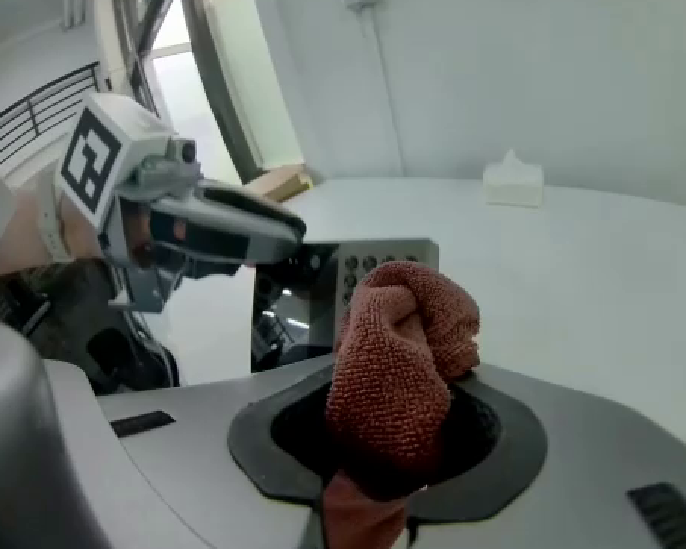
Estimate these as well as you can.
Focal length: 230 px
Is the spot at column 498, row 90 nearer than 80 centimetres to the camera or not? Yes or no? Yes
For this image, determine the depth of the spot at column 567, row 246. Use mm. I'd say 203 millimetres.
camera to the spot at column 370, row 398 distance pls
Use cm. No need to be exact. The depth is 7 centimetres.
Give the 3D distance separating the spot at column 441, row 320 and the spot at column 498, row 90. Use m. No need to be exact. About 0.56 metres.
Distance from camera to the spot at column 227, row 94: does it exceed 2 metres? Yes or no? No
